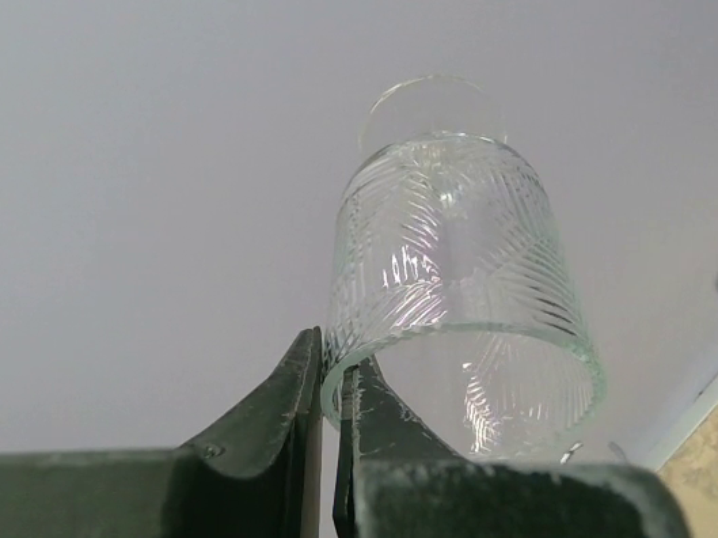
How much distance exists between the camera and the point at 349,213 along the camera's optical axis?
151 millimetres

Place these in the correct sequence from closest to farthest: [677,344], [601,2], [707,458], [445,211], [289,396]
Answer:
1. [289,396]
2. [445,211]
3. [601,2]
4. [707,458]
5. [677,344]

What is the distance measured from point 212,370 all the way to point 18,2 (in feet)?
1.055

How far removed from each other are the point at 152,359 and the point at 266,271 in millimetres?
127

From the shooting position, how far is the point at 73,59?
393 mm

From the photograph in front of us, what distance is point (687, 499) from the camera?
0.480 metres

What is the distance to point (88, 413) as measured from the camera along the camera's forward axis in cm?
47.0

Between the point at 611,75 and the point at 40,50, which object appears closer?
the point at 40,50

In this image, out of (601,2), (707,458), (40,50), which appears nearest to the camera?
(40,50)

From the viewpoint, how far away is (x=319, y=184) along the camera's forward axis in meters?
0.449

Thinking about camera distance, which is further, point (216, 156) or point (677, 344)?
point (677, 344)

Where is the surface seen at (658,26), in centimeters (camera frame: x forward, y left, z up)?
(46.4, -27.0, 21.8)

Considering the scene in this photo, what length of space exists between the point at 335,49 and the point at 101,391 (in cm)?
35.6

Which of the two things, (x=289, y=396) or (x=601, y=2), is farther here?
(x=601, y=2)

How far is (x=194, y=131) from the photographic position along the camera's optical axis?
421 mm

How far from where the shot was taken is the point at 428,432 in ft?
0.269

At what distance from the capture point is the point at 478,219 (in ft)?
0.420

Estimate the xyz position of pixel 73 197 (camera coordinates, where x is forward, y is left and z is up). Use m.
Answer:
(0.420, 0.227, 0.057)

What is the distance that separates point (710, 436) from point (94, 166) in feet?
1.970

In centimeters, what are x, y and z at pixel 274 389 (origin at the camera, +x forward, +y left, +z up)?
(10.0, 1.6, -2.2)

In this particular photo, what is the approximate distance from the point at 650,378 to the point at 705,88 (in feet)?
0.946

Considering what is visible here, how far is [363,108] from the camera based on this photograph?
43.9 cm

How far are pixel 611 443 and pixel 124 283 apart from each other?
504 mm
